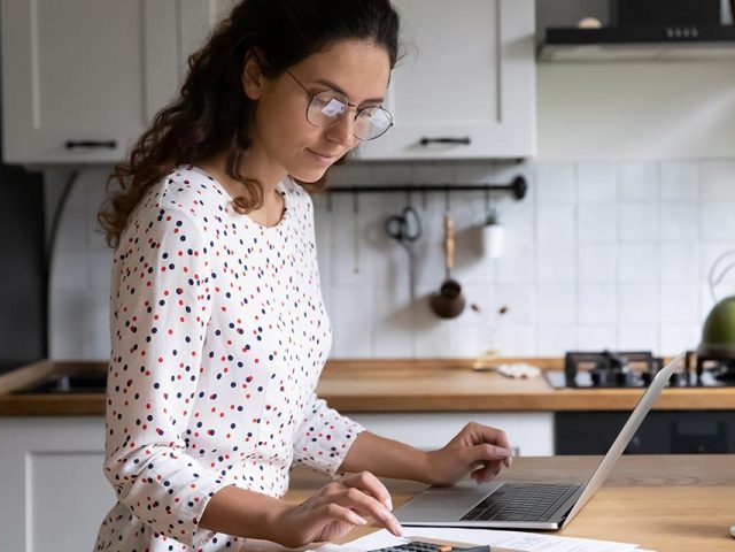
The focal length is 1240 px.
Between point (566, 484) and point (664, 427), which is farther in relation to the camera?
point (664, 427)

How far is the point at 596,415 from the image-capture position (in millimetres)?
3042

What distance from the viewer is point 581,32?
125 inches

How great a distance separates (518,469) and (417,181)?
181cm

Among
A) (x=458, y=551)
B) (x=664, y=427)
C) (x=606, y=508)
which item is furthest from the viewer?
(x=664, y=427)

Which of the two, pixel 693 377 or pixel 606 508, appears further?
pixel 693 377

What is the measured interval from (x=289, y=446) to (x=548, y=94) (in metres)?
2.14

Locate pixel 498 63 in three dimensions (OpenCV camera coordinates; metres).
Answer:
(0.35, -0.56, 3.26)

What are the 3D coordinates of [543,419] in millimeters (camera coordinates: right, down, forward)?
(433, 352, 3045)

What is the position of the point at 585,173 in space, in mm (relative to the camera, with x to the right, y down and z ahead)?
(642, -304, 3651)

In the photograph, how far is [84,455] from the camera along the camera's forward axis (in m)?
3.12

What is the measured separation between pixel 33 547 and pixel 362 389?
0.91m

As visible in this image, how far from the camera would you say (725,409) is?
301 cm

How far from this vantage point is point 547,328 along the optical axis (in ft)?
12.1

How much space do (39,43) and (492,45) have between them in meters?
1.21

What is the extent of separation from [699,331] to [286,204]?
2.10m

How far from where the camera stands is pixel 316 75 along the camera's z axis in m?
1.59

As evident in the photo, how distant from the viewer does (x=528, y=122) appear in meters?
3.24

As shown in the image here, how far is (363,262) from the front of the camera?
3.71 metres

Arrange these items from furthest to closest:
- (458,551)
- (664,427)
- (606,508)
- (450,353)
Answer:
1. (450,353)
2. (664,427)
3. (606,508)
4. (458,551)

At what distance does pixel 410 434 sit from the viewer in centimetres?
308

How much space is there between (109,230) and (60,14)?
1.81 meters

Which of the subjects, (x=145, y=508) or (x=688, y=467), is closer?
(x=145, y=508)
